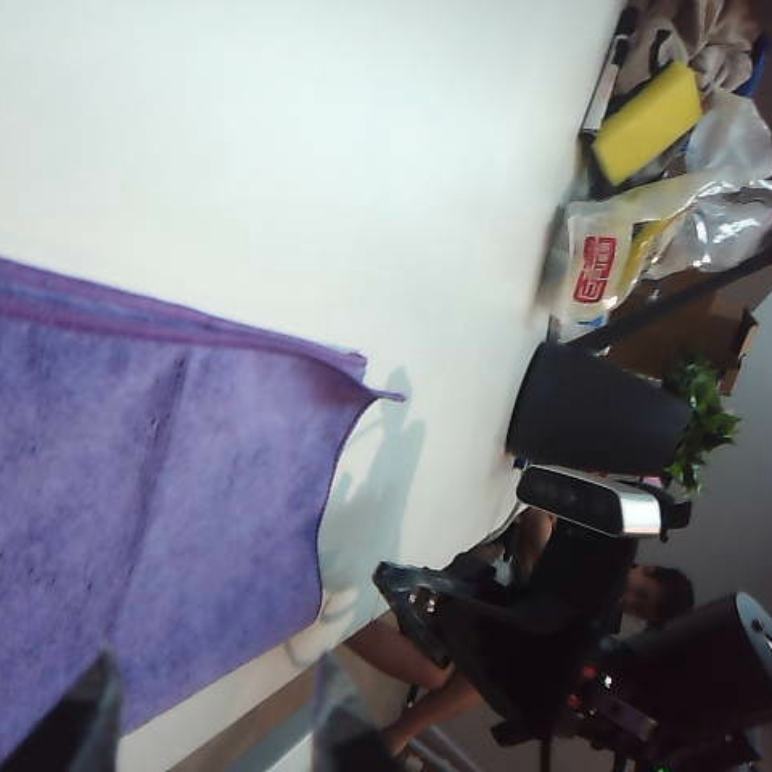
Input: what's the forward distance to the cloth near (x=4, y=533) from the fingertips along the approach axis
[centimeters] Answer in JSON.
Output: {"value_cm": 8}
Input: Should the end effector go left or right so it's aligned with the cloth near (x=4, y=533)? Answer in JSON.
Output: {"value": "left"}
